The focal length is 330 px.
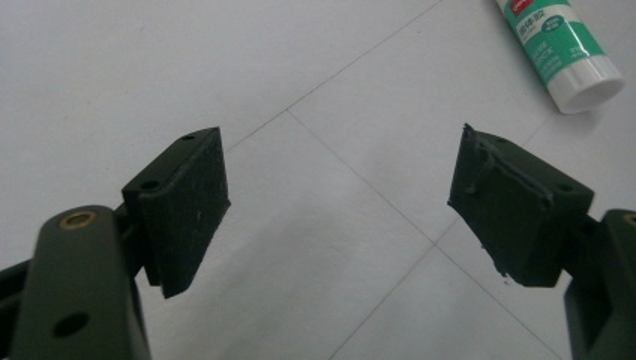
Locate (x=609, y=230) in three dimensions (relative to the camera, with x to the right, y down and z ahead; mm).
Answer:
(57, 10, 63)

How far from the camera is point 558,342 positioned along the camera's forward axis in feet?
0.383

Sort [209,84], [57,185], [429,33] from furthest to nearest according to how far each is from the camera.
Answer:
[429,33] → [209,84] → [57,185]

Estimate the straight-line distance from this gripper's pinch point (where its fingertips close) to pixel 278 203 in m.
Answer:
0.041

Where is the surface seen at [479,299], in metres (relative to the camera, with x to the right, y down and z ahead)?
(0.061, 0.045, 0.123)

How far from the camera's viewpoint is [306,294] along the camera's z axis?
0.122 m

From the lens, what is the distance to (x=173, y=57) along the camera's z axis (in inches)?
6.88

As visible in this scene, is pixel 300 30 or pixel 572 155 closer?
pixel 572 155

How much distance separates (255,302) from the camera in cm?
12.1

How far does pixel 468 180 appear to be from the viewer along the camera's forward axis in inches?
3.77

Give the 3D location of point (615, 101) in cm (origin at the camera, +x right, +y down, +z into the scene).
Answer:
(15.3, -4.1, 16.7)

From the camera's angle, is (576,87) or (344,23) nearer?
(576,87)

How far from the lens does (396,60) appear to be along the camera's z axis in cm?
17.8

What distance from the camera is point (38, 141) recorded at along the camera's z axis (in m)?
0.149

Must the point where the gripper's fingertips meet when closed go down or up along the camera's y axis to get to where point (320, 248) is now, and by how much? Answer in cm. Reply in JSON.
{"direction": "down", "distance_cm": 3.2}

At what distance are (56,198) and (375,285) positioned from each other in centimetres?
13.8

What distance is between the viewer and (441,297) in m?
0.123

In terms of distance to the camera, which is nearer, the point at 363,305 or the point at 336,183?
the point at 363,305

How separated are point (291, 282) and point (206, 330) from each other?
34 mm

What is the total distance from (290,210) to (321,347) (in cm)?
5.3

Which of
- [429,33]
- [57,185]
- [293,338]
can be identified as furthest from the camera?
[429,33]

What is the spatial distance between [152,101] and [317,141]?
0.280ft

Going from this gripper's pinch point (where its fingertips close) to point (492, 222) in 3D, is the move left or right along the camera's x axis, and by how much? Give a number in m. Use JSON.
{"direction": "right", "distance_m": 0.042}

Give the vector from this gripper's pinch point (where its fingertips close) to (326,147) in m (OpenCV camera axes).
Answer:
(-0.001, -0.010, 0.044)

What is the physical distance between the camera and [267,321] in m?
0.118

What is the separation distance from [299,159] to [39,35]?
6.52 inches

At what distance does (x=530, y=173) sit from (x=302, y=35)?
14.8cm
